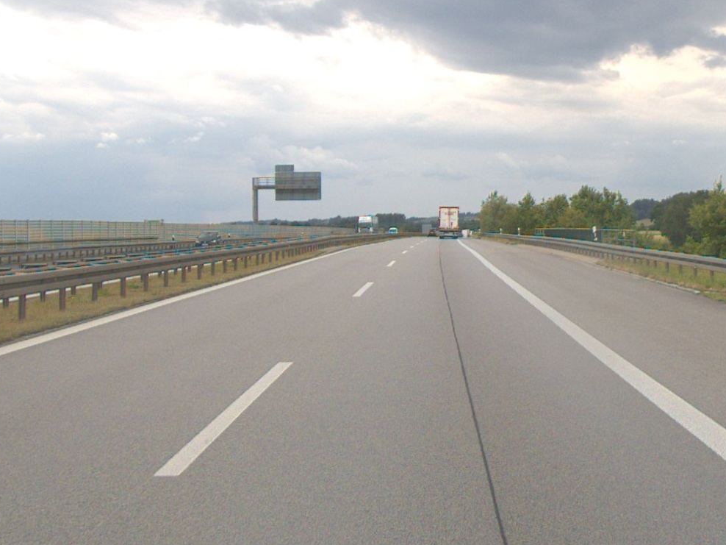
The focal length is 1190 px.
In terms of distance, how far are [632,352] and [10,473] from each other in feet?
28.2

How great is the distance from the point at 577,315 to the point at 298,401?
33.5 ft

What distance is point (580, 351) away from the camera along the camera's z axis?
1425cm

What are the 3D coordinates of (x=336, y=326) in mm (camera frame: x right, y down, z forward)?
(-389, 777, 17907)

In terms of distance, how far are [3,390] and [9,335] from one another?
16.4ft

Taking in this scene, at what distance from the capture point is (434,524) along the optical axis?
20.0ft

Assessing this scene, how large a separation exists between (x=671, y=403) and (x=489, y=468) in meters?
3.22

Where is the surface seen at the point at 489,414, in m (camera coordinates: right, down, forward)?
(1.03, 1.10, 9.66)

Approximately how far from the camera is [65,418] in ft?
31.6

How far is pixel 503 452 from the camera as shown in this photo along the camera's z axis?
794 cm

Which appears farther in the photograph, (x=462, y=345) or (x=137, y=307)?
(x=137, y=307)

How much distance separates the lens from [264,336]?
1660 cm

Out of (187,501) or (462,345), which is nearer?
(187,501)

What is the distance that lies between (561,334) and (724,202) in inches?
1127

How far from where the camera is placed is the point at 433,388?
11.1 meters

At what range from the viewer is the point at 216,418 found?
31.6 feet

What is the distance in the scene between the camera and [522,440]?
27.8 ft

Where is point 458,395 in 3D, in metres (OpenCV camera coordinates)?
(0.86, 1.05, 10.71)

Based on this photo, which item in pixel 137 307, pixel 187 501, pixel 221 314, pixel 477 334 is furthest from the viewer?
pixel 137 307

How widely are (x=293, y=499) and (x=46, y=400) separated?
469cm

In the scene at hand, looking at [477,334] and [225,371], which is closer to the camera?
[225,371]

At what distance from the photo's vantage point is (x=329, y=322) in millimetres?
18688

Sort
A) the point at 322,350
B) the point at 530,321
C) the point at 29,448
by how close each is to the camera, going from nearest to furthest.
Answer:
the point at 29,448 < the point at 322,350 < the point at 530,321
